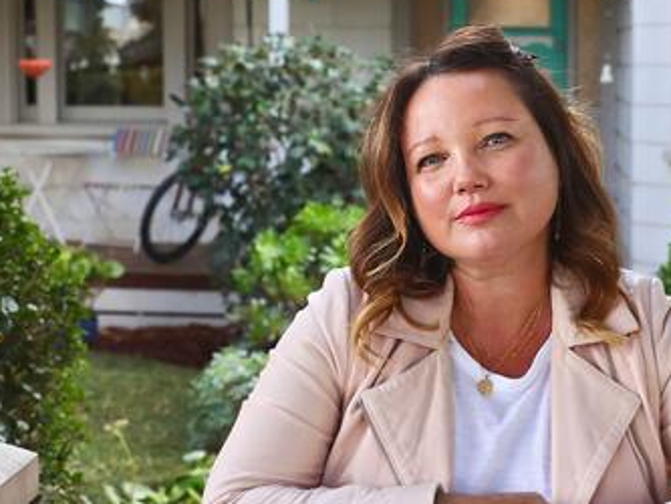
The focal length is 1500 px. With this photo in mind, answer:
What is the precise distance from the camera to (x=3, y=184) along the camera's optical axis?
149 inches

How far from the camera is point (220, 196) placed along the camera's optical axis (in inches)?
388

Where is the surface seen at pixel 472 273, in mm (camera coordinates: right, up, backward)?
(208, -32, -2282)

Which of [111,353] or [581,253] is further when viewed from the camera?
[111,353]

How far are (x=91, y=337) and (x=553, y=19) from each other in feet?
16.7

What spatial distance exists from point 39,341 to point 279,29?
6.95 m

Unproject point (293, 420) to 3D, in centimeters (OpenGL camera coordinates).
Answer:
(-6, -24, -214)

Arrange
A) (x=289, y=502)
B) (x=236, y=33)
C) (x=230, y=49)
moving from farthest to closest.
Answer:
1. (x=236, y=33)
2. (x=230, y=49)
3. (x=289, y=502)

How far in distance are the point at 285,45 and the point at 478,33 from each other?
24.3 feet

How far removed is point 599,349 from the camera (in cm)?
218

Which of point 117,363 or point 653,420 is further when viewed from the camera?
point 117,363

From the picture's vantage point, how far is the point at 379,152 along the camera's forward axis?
2305 millimetres

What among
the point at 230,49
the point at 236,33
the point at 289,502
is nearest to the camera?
the point at 289,502

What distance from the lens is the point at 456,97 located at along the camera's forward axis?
2.22 m

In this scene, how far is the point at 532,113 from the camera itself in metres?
2.24

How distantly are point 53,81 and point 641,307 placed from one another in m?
11.2

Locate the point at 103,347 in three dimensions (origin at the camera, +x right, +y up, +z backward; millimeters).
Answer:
(-1593, -656, -10330)

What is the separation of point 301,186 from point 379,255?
265 inches

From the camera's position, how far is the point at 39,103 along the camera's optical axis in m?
12.9

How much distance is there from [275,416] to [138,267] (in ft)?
31.0

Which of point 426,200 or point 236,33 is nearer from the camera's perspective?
point 426,200

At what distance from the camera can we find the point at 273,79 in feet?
30.6

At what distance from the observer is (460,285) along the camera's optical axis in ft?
7.56
